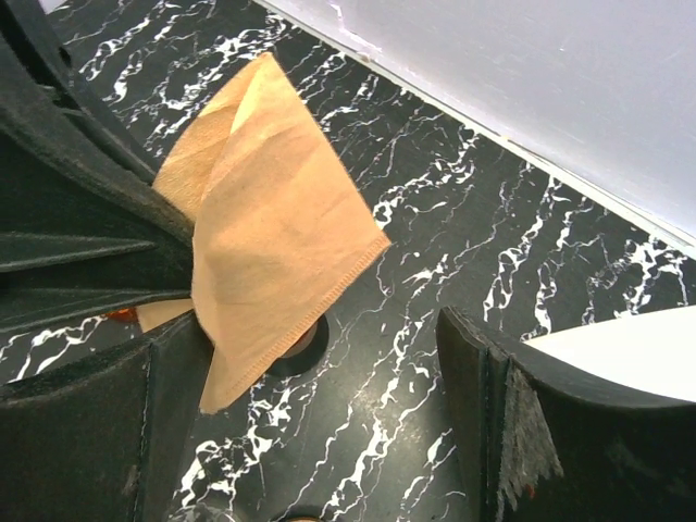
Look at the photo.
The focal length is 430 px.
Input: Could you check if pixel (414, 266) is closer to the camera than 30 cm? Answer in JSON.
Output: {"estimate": false}
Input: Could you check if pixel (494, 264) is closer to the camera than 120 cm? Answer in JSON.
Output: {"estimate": true}
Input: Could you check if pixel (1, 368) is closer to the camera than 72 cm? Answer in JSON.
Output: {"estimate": true}
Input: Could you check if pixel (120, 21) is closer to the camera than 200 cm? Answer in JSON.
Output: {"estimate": true}
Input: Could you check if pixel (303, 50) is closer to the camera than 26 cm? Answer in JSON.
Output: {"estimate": false}
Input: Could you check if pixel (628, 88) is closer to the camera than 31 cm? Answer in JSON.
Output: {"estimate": false}
